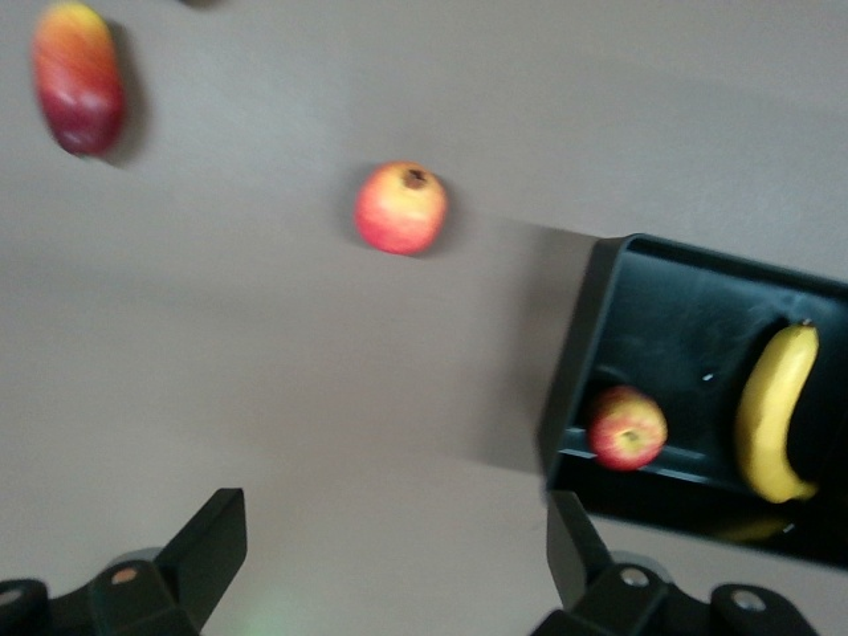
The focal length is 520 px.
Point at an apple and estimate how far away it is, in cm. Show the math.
Location: (628, 427)
Edges: (595, 401), (653, 459)
Span in the image = √((653 − 595)² + (459 − 401)²) = 82 px
Real span ≈ 7.2 cm
Distance = focal length × real span / span in the image = 520 × 7.2 / 82 = 45.7 cm
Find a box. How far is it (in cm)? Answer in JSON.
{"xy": [582, 346], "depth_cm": 43.0}
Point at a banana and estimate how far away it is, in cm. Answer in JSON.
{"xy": [777, 419], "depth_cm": 47.8}
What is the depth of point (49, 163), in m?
0.49
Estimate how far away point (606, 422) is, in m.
0.46
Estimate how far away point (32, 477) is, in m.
0.56
